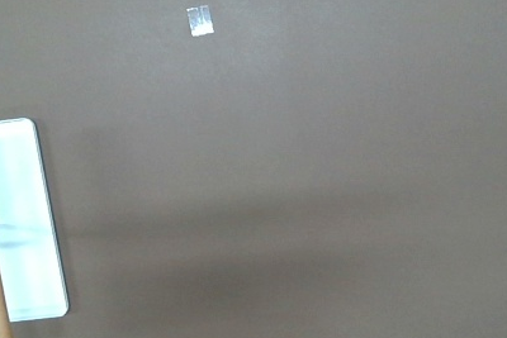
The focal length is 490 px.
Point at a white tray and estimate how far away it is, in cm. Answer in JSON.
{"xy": [25, 219], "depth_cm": 57.0}
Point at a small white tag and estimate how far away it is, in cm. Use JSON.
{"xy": [200, 20], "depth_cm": 53.7}
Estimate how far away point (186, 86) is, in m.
0.55
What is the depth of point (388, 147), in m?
0.56
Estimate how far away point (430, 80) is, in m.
0.55
